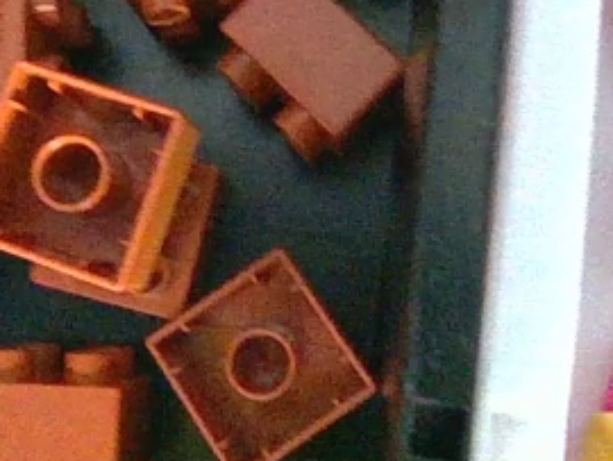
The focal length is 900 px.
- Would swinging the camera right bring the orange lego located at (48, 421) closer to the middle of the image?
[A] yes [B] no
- B
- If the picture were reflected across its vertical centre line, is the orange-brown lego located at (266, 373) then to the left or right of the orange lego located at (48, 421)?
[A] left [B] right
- A
